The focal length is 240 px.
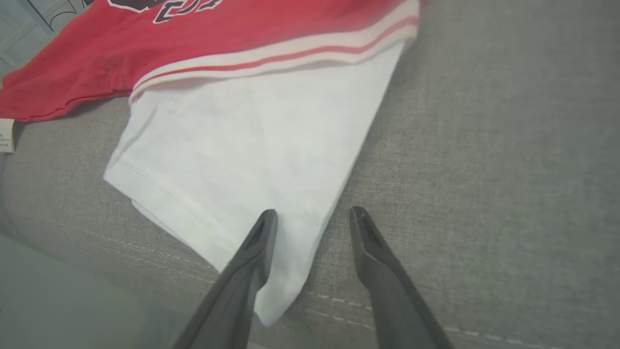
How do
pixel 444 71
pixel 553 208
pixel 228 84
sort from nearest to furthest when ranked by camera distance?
pixel 553 208 → pixel 444 71 → pixel 228 84

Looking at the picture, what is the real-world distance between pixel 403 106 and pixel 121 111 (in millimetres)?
188

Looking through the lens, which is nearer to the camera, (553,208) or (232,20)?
(553,208)

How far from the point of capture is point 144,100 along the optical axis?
0.146 m

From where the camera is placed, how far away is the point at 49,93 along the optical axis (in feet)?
0.684

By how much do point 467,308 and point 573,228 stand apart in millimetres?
36

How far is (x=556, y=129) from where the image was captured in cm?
7.2

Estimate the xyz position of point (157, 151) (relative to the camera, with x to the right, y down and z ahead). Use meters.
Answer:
(-0.085, -0.012, 0.133)

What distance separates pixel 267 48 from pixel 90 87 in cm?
15.6

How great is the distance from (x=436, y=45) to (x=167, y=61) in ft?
0.498

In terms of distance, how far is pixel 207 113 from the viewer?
0.134 m

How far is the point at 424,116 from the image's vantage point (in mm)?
88

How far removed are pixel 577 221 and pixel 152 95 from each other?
7.81 inches

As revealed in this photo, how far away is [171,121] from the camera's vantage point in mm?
138

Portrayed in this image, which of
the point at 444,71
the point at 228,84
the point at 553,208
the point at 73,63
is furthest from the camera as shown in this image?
the point at 73,63

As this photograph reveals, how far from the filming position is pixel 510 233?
0.067 metres

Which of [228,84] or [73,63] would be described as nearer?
[228,84]

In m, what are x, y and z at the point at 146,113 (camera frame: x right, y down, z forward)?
(-0.098, -0.037, 0.143)

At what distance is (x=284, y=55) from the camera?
12.4cm

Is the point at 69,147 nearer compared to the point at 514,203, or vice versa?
the point at 514,203

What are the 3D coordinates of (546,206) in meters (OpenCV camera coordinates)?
(0.067, 0.009, 0.066)

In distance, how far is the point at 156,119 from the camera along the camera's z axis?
14.0 cm
